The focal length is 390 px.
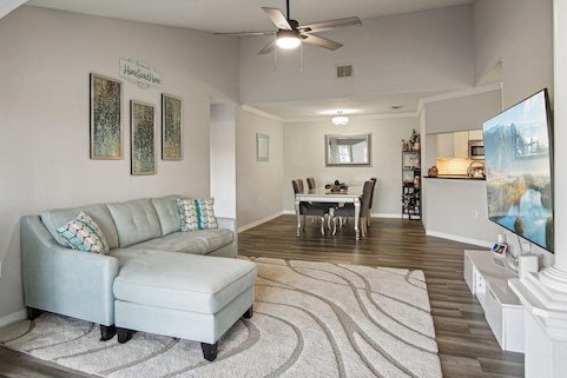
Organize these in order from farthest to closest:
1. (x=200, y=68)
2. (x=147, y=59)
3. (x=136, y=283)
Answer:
(x=200, y=68), (x=147, y=59), (x=136, y=283)

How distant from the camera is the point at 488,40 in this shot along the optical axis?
4.96m

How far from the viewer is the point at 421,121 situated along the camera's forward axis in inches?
304

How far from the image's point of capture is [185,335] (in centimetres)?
251

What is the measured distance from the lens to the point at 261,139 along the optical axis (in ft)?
26.8

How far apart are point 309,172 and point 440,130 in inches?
149

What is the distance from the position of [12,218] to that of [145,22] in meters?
2.69

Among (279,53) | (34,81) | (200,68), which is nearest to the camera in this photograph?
(34,81)

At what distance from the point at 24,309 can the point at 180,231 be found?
1.72 metres

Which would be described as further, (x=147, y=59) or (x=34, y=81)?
(x=147, y=59)

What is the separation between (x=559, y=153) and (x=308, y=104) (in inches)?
234

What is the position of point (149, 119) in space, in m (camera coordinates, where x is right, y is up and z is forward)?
(-1.61, 0.83, 4.51)

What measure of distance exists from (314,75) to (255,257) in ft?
10.5

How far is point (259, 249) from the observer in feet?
19.0

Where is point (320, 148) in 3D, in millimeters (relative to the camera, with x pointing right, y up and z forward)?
(878, 995, 9674)

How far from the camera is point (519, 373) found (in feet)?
8.09

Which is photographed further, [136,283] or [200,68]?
[200,68]

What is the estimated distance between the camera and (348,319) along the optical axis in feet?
10.5

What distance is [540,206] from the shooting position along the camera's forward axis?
2638mm

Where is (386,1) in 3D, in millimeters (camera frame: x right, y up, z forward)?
(1278, 2355, 4908)

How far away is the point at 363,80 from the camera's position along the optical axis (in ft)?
20.7

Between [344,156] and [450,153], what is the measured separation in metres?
2.58

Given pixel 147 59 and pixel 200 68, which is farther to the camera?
pixel 200 68
